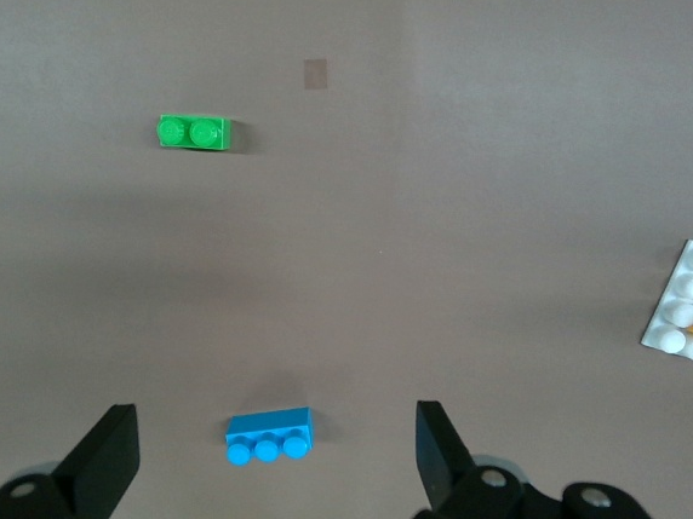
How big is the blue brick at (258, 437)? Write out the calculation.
Real size ≈ 9.8 cm
Endpoints: (226, 442), (312, 431)
Size in pixels = √((312 − 226)² + (442 − 431)²) = 87 px
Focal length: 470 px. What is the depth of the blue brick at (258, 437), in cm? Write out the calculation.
Depth = focal length × real size ÷ size in pixels = 470 × 9.8 ÷ 87 = 52.9 cm
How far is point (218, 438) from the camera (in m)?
0.57
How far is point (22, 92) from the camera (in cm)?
49.6
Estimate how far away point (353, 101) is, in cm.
48.8
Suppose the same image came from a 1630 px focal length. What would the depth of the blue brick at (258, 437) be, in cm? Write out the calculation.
Depth = focal length × real size ÷ size in pixels = 1630 × 9.8 ÷ 87 = 183.6 cm
